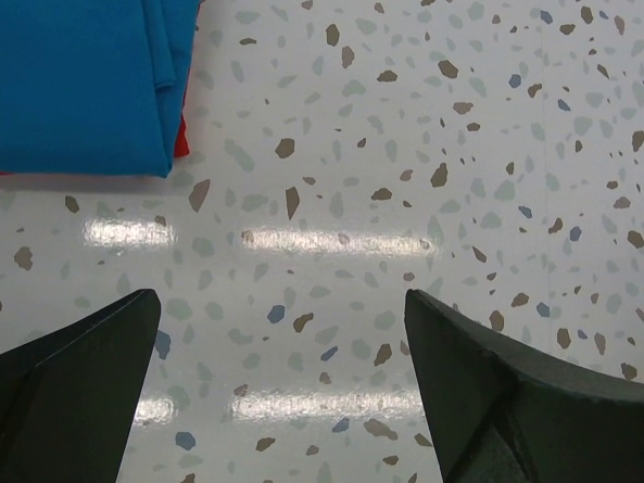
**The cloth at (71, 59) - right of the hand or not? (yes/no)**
no

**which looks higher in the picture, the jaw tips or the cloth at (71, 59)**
The cloth at (71, 59).

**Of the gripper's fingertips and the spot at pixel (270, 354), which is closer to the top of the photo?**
The gripper's fingertips.

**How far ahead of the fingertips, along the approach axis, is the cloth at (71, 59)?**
Roughly 16.6 cm.

